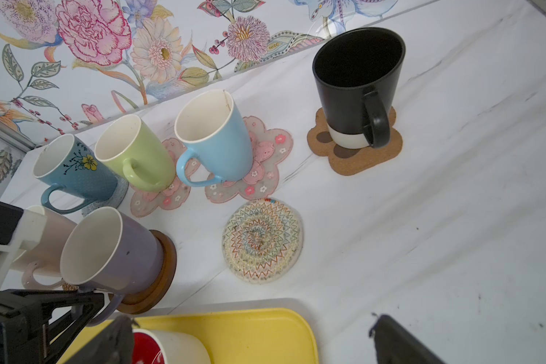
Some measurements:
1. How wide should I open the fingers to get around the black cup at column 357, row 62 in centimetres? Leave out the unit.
8.3
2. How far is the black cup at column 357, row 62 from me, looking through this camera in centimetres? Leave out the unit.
29.1
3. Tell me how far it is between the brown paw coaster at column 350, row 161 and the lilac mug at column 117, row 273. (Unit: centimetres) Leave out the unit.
30.6
